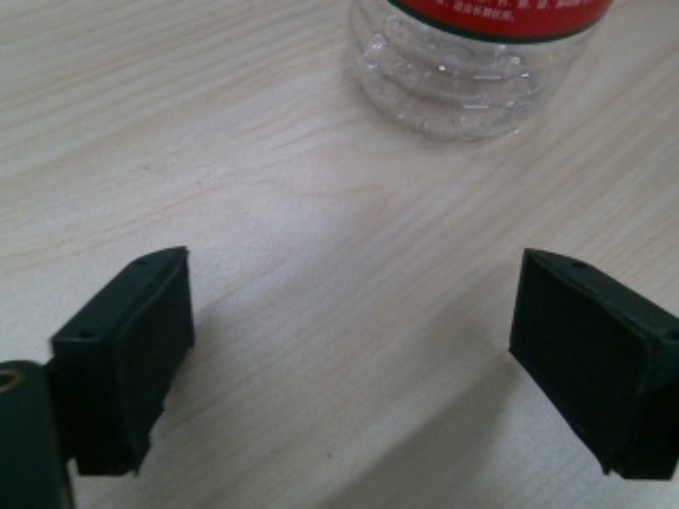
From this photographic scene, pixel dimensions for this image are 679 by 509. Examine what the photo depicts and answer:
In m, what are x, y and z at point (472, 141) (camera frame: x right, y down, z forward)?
(0.039, -0.033, 0.138)

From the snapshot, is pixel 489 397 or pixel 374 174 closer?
pixel 489 397

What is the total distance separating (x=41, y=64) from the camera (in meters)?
0.14

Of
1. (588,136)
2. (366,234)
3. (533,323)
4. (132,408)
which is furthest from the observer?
(588,136)

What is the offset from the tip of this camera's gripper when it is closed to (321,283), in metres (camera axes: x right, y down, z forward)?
(-0.008, -0.001, -0.001)

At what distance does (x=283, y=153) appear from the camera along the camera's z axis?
5.09 inches

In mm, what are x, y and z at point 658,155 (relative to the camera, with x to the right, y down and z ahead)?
(95, -30, 142)

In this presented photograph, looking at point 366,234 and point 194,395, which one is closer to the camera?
point 194,395

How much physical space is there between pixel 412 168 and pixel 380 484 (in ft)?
0.27

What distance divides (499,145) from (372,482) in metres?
0.10

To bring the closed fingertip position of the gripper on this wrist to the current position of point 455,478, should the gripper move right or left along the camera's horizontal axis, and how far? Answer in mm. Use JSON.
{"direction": "right", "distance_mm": 21}

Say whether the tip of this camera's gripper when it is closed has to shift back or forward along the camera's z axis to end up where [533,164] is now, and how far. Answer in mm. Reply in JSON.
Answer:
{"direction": "forward", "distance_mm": 22}

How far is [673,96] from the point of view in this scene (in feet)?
0.51

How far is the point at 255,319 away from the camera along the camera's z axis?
10.8 cm

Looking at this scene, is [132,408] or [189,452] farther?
[189,452]

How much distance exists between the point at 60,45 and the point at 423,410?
0.15 meters

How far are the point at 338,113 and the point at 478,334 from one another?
7.4 centimetres

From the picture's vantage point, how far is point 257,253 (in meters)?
0.12

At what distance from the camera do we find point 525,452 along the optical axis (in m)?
0.10

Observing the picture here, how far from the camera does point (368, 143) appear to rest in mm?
134

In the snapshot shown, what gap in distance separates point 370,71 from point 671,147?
0.10 meters

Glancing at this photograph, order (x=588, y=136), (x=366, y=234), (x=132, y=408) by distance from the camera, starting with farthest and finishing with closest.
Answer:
(x=588, y=136) → (x=366, y=234) → (x=132, y=408)

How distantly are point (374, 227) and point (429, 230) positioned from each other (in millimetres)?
15

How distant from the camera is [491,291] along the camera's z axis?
0.12 meters

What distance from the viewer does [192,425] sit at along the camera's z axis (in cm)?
9.6

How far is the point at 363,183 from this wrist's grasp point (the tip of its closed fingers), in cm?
3.1

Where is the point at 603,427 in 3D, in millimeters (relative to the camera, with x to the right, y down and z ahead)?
(41, 27, 74)
